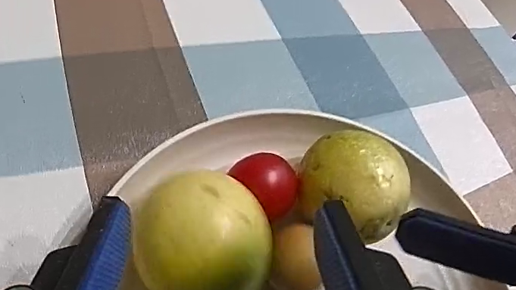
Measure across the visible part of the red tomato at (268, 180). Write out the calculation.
Real size ≈ 2.8 cm
Edge pixels: (247, 156), (293, 208)
Apparent size = √((293 − 247)² + (208 − 156)²) = 69 px
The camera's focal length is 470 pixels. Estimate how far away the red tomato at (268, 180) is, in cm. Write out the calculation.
Depth = focal length × real size ÷ apparent size = 470 × 2.8 ÷ 69 = 19.1 cm
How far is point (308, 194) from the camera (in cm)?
17.9
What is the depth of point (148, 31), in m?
0.26
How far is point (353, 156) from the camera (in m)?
0.17
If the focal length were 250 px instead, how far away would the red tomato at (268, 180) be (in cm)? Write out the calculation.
Depth = focal length × real size ÷ apparent size = 250 × 2.8 ÷ 69 = 10.1 cm
